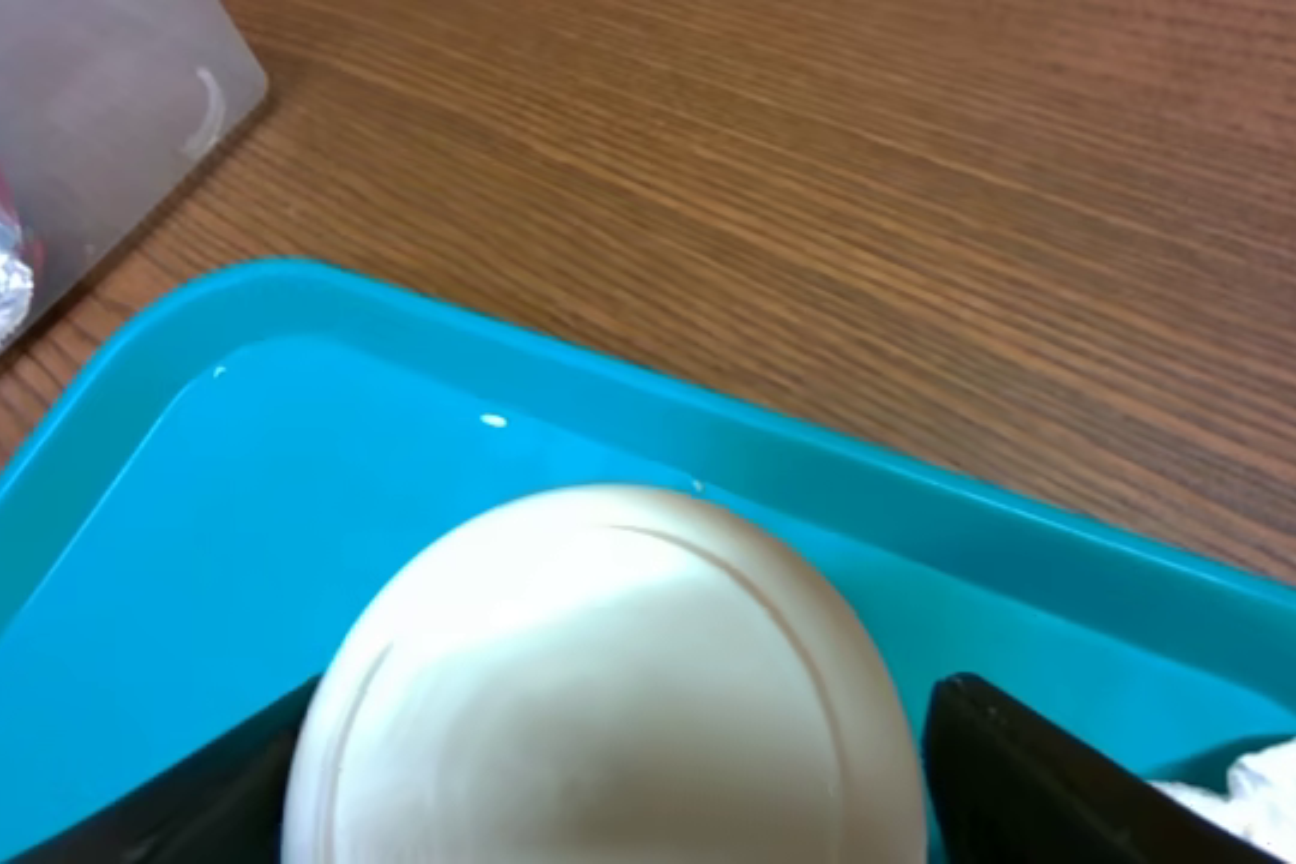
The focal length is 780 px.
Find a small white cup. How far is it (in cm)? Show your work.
Location: (603, 685)
Endpoints: (327, 674), (886, 674)
Apparent size = 886 − 327 = 559 px
Real size ≈ 5.2 cm
Depth = focal length × real size ÷ apparent size = 780 × 5.2 ÷ 559 = 7.3 cm
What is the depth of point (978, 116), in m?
0.195
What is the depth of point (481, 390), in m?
0.184
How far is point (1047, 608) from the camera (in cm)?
14.1
